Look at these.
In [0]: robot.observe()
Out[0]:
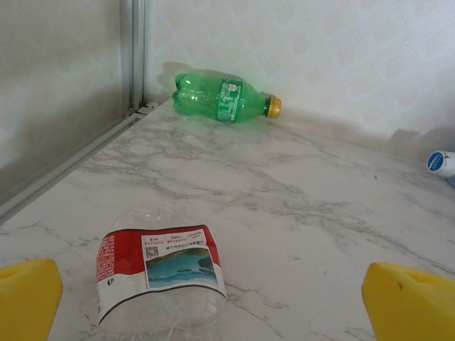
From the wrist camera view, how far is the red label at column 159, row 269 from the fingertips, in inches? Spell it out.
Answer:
four inches
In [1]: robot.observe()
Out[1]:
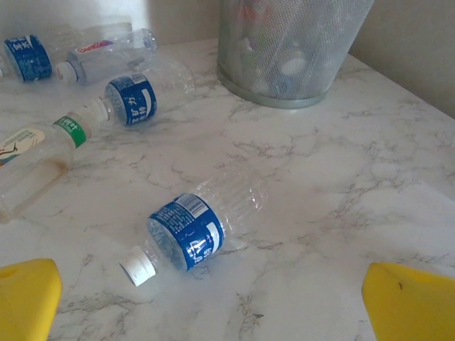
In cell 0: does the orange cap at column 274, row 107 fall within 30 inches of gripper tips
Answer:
yes
